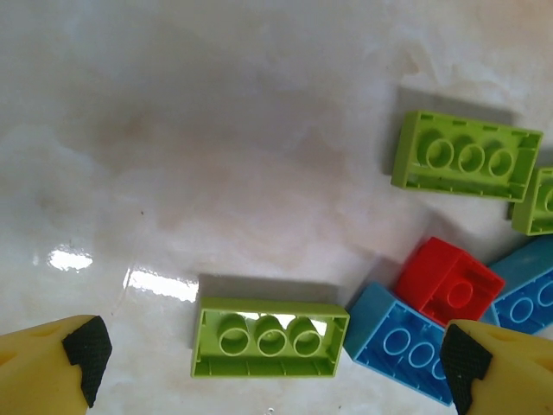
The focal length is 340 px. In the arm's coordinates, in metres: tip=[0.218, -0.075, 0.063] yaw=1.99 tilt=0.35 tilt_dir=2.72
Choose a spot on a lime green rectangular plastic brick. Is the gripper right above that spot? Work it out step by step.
Lime green rectangular plastic brick: pixel (270, 337)
Where the gripper would land: (240, 263)
Error right in the picture ≈ 0.011 m
Error up in the picture ≈ -0.031 m
Picture right, in the arm's axes = (cos(yaw), sin(yaw)) = (cos(1.99), sin(1.99)) = (-0.407, 0.913)
Picture up, in the arm's axes = (-sin(yaw), cos(yaw)) = (-0.913, -0.407)
Move = error right × picture right + error up × picture up = 0.011 × (-0.407, 0.913) + (-0.031) × (-0.913, -0.407) = (0.024, 0.023) m
New position = tip + move = (0.218, -0.075) + (0.024, 0.023) = (0.242, -0.052) m
Length of the move = √(0.024² + 0.023²) = 0.033 m
Lined up (within 0.02 m)? 0.033 ≥ 0.02, so no
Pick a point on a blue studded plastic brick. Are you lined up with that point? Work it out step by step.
Blue studded plastic brick: pixel (402, 341)
Where the gripper would land: (240, 263)
Error right in the picture ≈ 0.067 m
Error up in the picture ≈ -0.034 m
Picture right, in the arm's axes = (cos(yaw), sin(yaw)) = (cos(1.99), sin(1.99)) = (-0.407, 0.913)
Picture up, in the arm's axes = (-sin(yaw), cos(yaw)) = (-0.913, -0.407)
Move = error right × picture right + error up × picture up = 0.067 × (-0.407, 0.913) + (-0.034) × (-0.913, -0.407) = (0.004, 0.075) m
New position = tip + move = (0.218, -0.075) + (0.004, 0.075) = (0.222, 0.000) m
Length of the move = √(0.004² + 0.075²) = 0.075 m
Lined up (within 0.02 m)? 0.075 ≥ 0.02, so no
